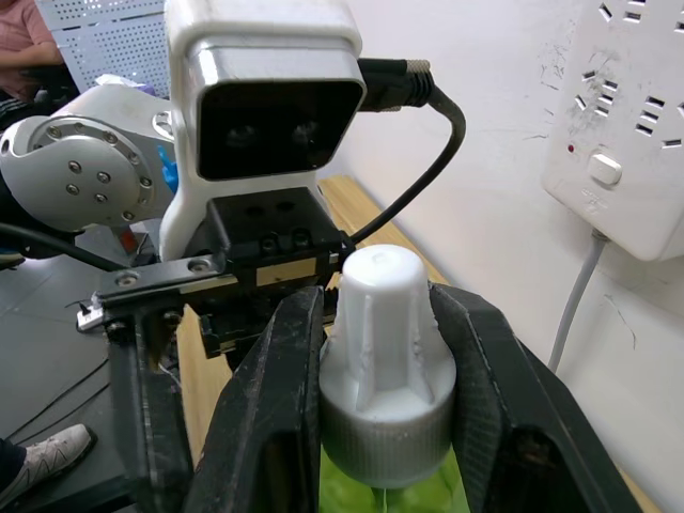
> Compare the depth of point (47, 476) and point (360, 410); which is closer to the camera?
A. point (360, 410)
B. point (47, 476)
A
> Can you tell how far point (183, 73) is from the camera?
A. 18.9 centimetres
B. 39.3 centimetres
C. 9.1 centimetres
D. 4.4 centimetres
C
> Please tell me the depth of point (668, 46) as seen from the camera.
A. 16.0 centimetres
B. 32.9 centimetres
A
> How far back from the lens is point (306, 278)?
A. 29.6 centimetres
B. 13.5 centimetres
B
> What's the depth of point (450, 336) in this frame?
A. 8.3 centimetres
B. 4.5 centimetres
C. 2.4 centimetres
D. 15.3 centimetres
A
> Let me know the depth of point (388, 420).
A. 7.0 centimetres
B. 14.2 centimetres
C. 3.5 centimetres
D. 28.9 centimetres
A
